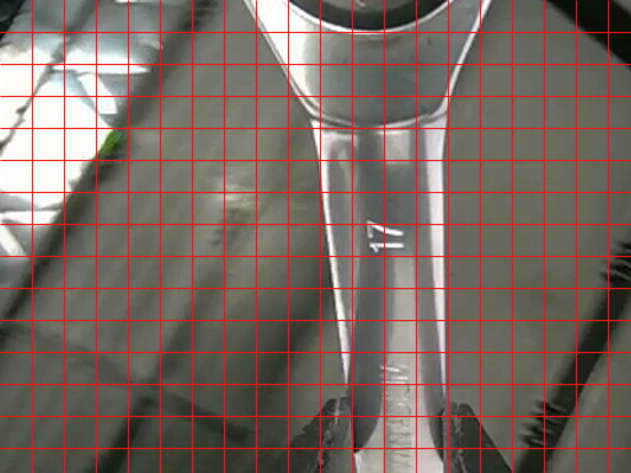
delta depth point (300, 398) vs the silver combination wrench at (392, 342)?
about 18.0 cm
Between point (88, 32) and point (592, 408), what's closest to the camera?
point (592, 408)
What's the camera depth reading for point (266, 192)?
about 32.6 cm
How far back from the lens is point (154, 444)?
about 31.1 cm
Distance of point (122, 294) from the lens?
about 31.5 cm
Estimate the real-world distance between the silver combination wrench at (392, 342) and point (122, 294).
about 20.0 cm
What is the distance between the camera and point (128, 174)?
about 31.9 cm
